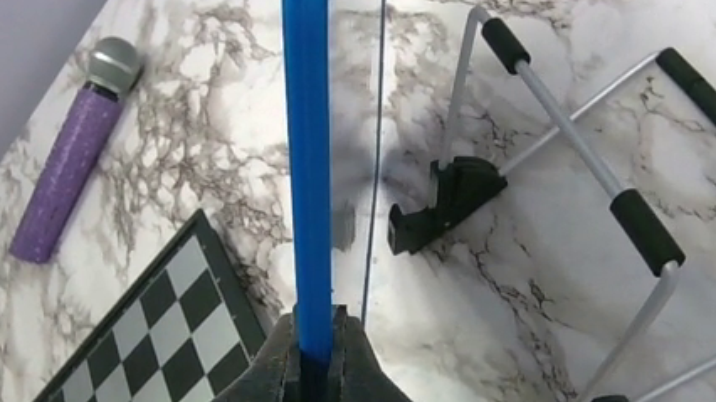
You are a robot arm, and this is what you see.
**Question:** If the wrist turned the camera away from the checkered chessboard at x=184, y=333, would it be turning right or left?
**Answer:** Right.

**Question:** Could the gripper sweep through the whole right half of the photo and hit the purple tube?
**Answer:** No.

